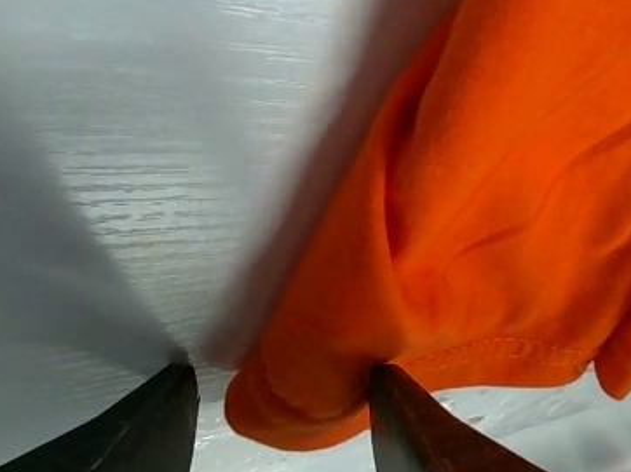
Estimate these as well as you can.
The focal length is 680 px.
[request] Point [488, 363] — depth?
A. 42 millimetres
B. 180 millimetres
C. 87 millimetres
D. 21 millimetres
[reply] B. 180 millimetres
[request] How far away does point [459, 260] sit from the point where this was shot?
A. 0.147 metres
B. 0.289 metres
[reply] A. 0.147 metres
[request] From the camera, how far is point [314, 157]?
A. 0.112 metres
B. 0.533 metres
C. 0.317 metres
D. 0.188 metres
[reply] A. 0.112 metres
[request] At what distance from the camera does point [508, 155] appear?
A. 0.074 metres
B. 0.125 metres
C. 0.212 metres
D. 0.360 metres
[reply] B. 0.125 metres
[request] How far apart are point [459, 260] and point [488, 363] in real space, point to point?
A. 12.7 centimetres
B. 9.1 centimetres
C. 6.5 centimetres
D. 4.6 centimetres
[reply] D. 4.6 centimetres
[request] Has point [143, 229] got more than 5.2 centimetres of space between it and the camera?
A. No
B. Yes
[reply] B. Yes
